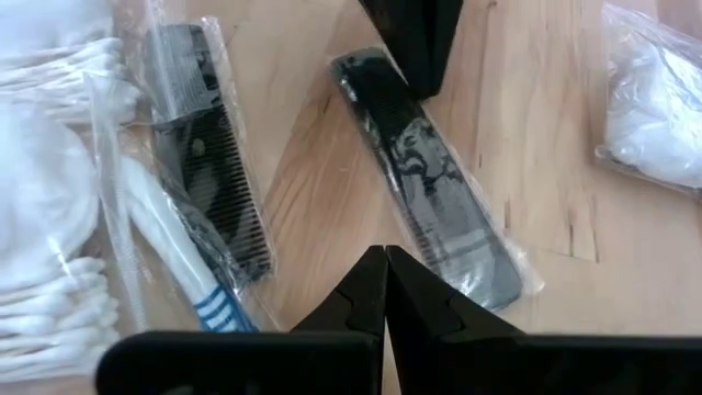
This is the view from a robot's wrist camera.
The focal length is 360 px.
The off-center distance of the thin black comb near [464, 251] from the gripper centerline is 3.1cm to the right.
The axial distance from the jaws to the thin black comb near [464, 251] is 2.2cm.
